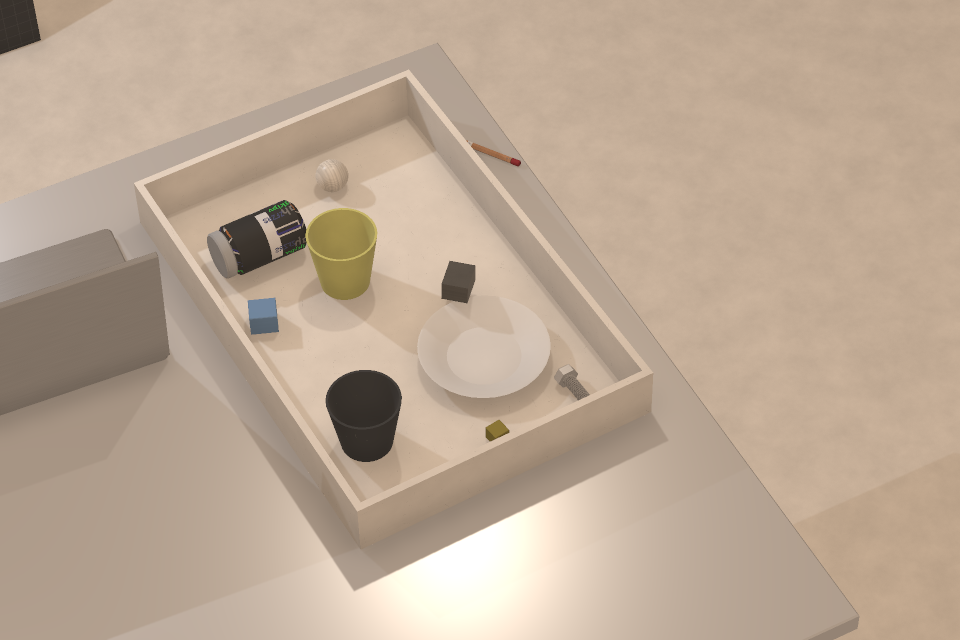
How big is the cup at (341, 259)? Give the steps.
Actual size ≈ 11.4 cm
Opposite edges: (341, 208), (341, 299)
Size in pixels = 299 − 208 = 91 px
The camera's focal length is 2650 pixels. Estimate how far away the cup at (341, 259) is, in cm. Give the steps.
Distance = focal length × actual size / size in pixels = 2650 × 11.4 / 91 = 332.0 cm
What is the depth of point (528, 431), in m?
3.101
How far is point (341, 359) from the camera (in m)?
3.269
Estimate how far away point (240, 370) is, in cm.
326.1
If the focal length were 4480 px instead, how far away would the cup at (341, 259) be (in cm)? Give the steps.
Distance = focal length × actual size / size in pixels = 4480 × 11.4 / 91 = 561.2 cm
